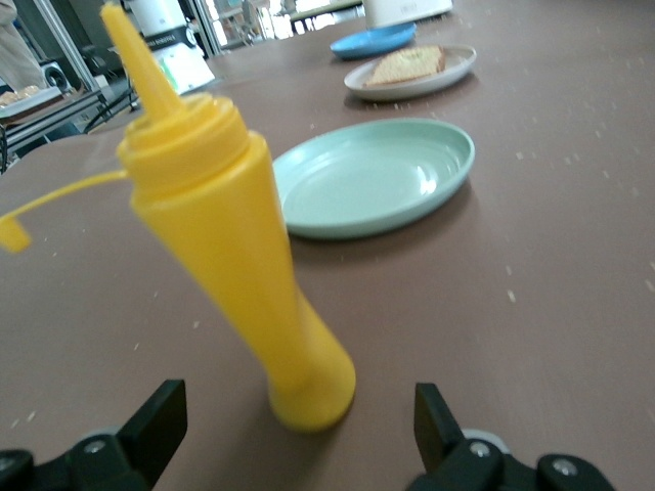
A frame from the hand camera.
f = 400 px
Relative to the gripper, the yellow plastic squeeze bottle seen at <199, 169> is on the left.
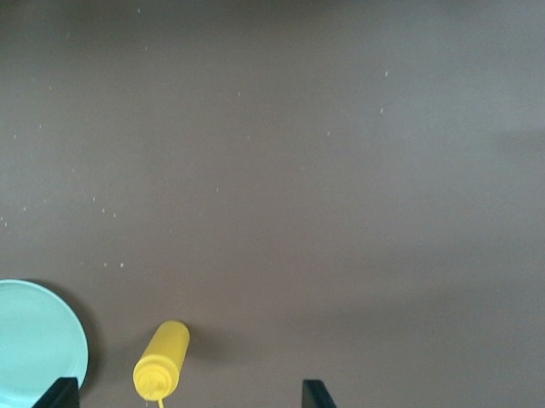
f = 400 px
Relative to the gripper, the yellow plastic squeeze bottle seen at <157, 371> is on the left.
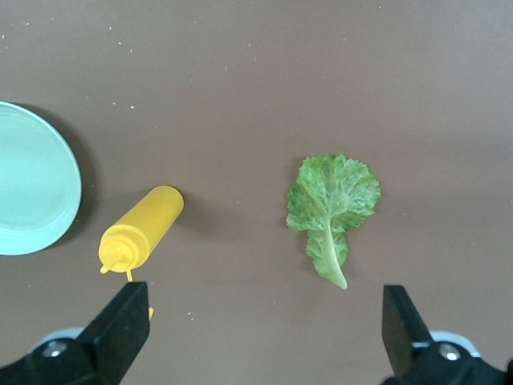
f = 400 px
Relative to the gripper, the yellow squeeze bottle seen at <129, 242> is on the left.
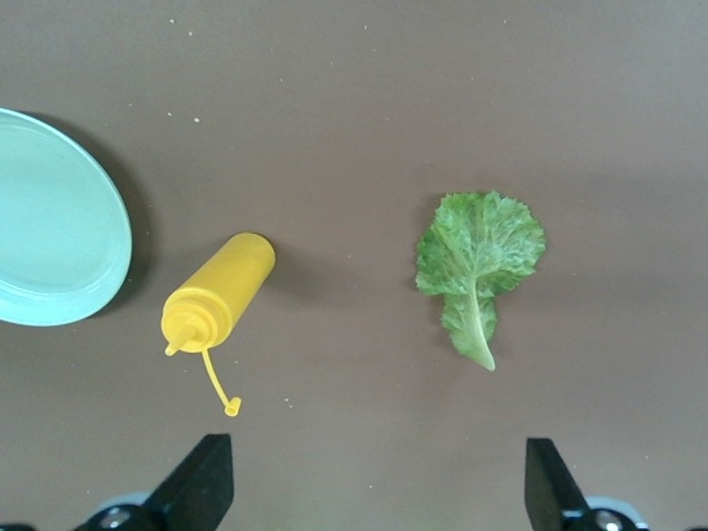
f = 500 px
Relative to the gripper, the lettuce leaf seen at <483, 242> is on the right.
